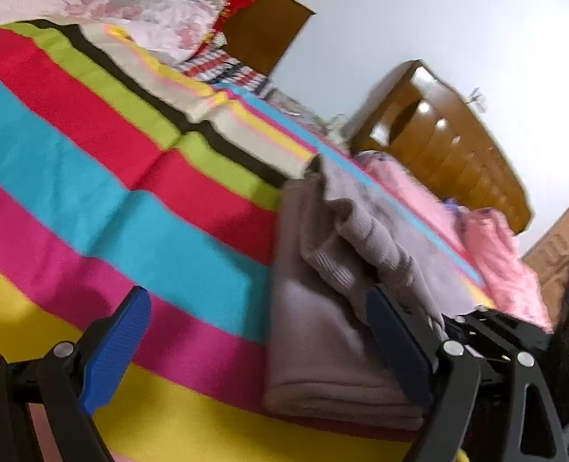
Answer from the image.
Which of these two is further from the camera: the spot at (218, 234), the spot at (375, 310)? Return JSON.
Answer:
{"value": "spot at (218, 234)"}
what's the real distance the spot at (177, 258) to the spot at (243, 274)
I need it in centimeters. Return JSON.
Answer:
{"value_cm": 4.7}
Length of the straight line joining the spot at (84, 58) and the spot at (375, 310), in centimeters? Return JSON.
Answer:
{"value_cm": 34.5}
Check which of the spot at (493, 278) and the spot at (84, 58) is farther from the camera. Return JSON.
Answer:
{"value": "spot at (493, 278)"}
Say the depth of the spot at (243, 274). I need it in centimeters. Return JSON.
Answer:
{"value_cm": 19.7}
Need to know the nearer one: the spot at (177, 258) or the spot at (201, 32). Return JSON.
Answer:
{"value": "spot at (177, 258)"}
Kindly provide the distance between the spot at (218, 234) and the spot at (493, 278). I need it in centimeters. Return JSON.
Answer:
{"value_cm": 133.8}
